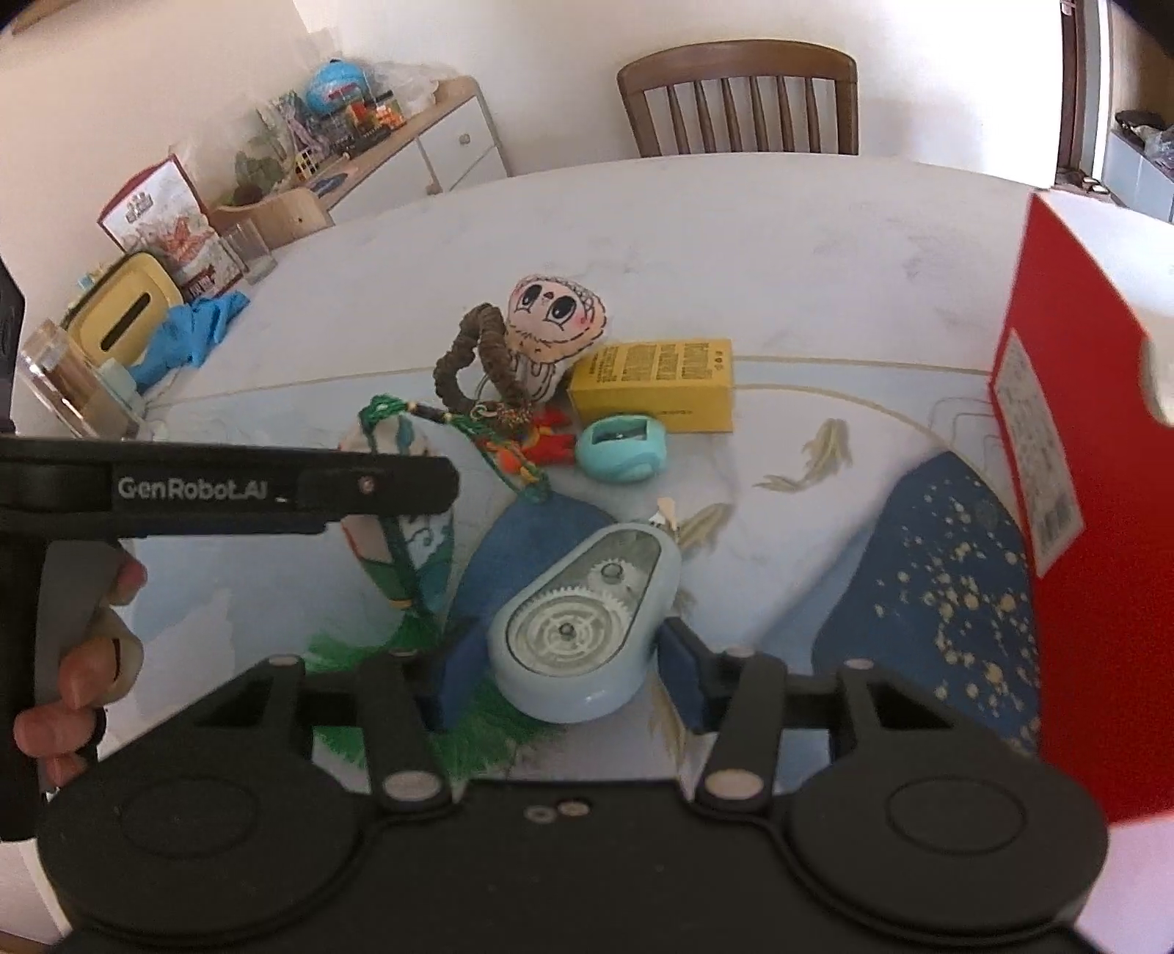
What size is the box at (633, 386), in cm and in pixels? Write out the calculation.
Physical size ~ 7.1 cm
Endpoints: (569, 387), (732, 385)
Apparent size = sqrt((732 - 569)**2 + (387 - 385)**2) = 163 px
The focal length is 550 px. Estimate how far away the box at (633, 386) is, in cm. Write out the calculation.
Depth = focal length * physical size / apparent size = 550 * 7.1 / 163 = 24.0 cm
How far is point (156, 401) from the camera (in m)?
0.49
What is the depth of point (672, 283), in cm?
31.9
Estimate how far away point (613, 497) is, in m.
0.24
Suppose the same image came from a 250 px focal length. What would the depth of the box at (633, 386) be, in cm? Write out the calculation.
Depth = focal length * physical size / apparent size = 250 * 7.1 / 163 = 10.9 cm
